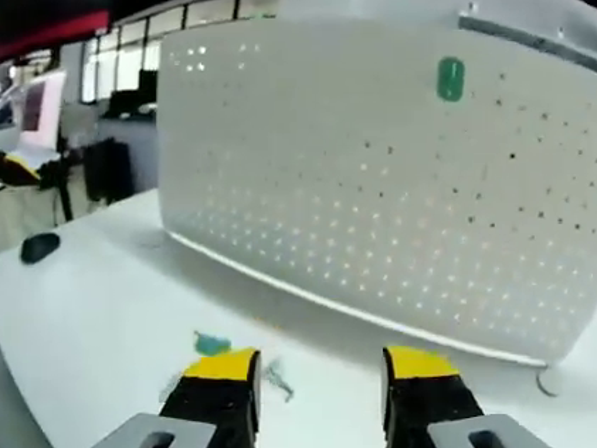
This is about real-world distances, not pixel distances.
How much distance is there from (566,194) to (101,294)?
23.91 inches

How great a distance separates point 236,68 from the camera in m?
0.354

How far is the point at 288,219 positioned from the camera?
1.301ft

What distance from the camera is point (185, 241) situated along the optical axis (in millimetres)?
530

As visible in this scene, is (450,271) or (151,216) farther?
(151,216)

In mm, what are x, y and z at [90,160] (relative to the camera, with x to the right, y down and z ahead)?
(-1920, -542, 2227)

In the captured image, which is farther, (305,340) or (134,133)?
(134,133)

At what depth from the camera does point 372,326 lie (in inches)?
14.93

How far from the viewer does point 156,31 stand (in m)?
3.849

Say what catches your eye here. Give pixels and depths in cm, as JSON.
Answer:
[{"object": "upright white pegboard", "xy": [400, 185], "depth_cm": 30.9}]

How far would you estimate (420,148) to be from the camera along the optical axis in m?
0.284

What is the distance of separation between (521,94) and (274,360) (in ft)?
1.272

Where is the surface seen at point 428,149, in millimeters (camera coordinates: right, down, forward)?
(133, -76, 280)

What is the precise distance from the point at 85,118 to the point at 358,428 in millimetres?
5420

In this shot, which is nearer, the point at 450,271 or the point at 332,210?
the point at 450,271

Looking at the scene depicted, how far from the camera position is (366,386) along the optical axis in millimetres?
291

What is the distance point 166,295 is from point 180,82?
32.2 cm

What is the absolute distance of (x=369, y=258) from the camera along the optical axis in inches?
14.12
